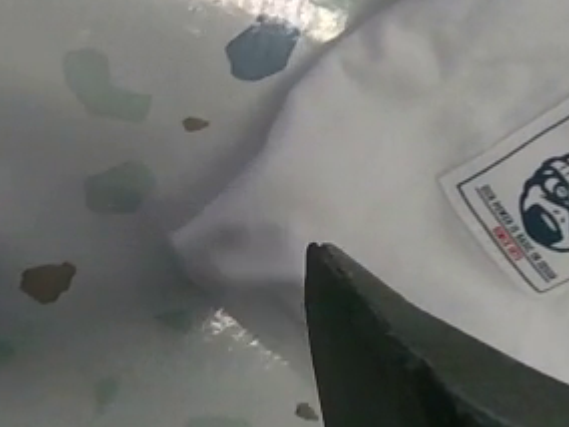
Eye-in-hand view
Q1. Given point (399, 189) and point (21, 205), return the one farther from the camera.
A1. point (399, 189)

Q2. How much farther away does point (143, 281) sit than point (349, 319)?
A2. 0.045 m

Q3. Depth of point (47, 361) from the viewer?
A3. 0.160 m

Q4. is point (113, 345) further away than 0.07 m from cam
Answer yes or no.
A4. yes

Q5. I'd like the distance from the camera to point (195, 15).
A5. 0.151 m

